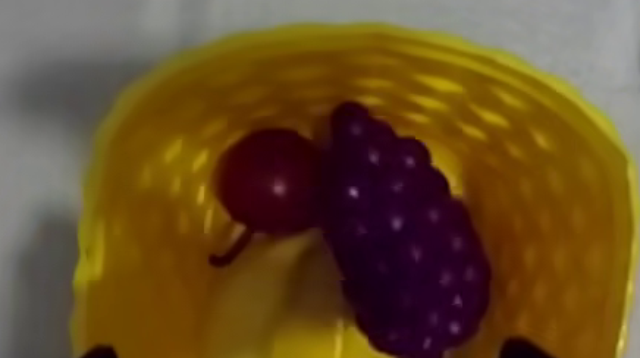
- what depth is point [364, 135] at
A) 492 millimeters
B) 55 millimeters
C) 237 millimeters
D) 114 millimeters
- C)
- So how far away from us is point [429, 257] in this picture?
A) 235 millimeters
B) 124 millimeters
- A)
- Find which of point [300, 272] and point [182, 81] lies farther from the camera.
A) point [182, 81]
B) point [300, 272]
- B)
